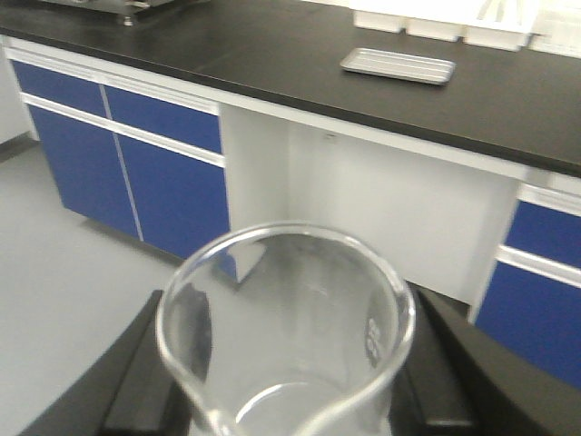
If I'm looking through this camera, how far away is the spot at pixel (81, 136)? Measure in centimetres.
The spot at pixel (81, 136) appears at a camera distance of 140.8 cm.
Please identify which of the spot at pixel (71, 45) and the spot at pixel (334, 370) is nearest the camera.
Comparing the spot at pixel (71, 45) and the spot at pixel (334, 370), the smaller distance from the camera belongs to the spot at pixel (334, 370).
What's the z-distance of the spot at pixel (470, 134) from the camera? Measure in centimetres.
The distance between the lens and the spot at pixel (470, 134) is 78.5 cm.
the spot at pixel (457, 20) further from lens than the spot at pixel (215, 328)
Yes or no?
Yes
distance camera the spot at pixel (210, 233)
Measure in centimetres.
From where the picture was taken, the spot at pixel (210, 233) is about 133.5 cm away.
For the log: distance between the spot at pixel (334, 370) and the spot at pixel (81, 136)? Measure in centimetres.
The real-world distance between the spot at pixel (334, 370) and the spot at pixel (81, 136) is approximately 146.1 cm.
